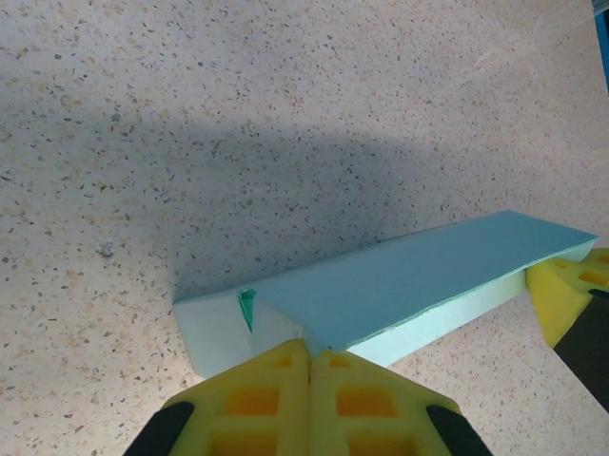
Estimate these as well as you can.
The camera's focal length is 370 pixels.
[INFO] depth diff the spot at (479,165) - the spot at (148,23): 13.9 cm
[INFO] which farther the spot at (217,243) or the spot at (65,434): the spot at (217,243)
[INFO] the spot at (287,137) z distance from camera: 24.9 cm
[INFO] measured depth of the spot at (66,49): 19.0 cm
